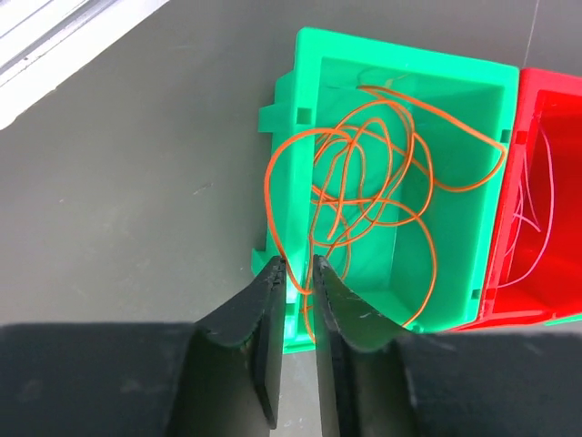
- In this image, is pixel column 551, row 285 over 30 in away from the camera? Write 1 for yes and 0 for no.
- 0
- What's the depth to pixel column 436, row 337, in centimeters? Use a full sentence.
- The range from the camera to pixel column 436, row 337 is 3 cm.
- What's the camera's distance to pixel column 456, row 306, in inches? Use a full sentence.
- Pixel column 456, row 306 appears at a camera distance of 8 in.
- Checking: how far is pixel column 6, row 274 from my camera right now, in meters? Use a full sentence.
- Along the camera's viewing axis, pixel column 6, row 274 is 0.20 m out.
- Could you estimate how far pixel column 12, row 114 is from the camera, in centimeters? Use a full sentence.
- The range from the camera to pixel column 12, row 114 is 19 cm.
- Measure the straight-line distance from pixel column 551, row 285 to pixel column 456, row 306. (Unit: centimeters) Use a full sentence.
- In the real scene, pixel column 551, row 285 and pixel column 456, row 306 are separated by 12 cm, point to point.
